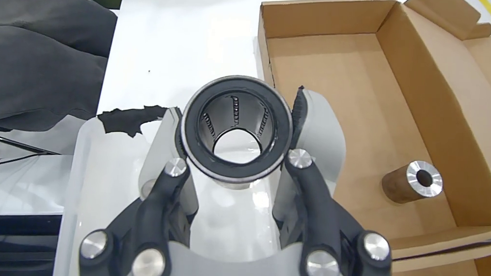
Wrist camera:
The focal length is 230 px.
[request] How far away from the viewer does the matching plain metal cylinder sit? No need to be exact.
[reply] 9 inches
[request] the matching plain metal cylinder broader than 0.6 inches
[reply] yes
